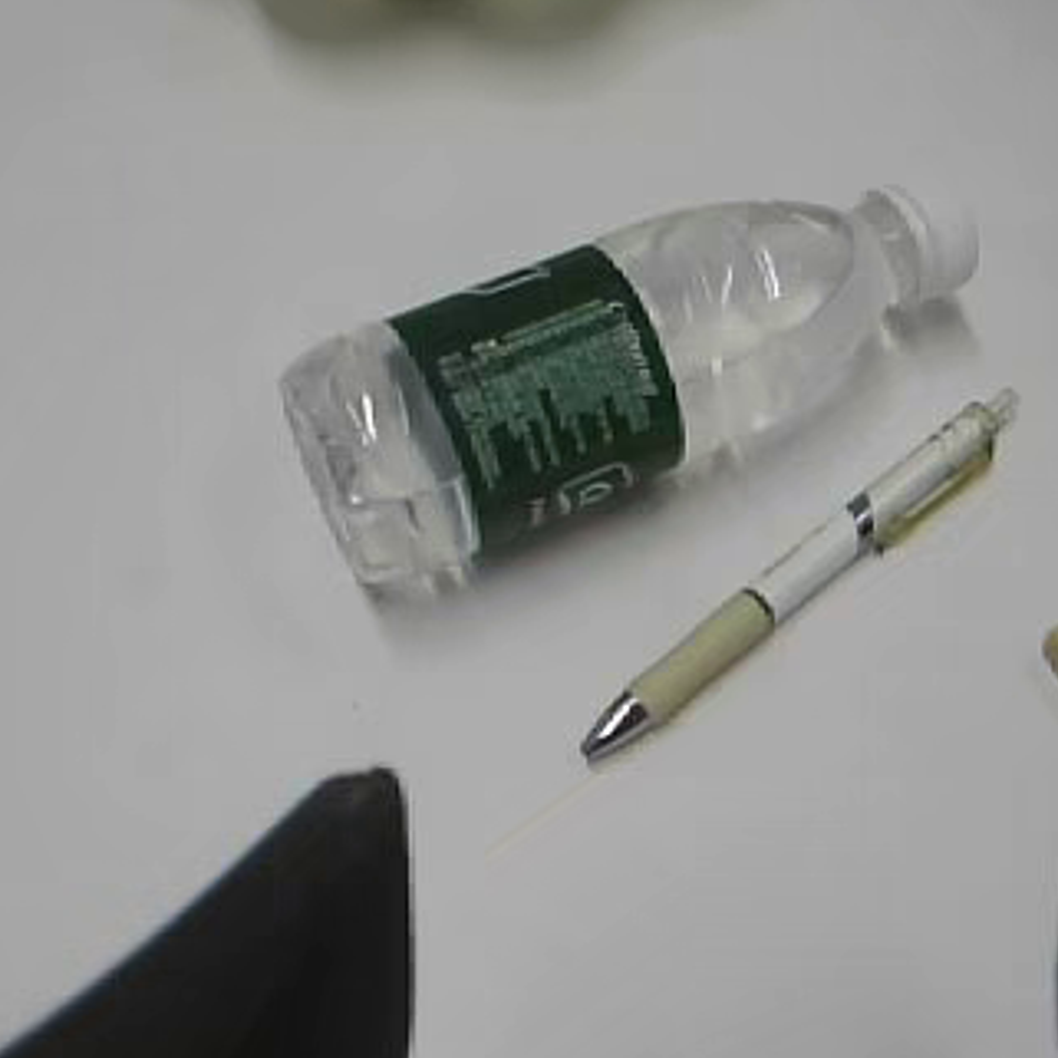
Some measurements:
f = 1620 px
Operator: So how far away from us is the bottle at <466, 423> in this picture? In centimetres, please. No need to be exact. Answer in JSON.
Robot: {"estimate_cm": 36}
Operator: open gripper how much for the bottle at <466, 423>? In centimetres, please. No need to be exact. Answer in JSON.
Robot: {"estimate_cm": 6}
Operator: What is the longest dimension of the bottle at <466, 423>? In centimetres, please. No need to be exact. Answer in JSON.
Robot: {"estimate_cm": 18}
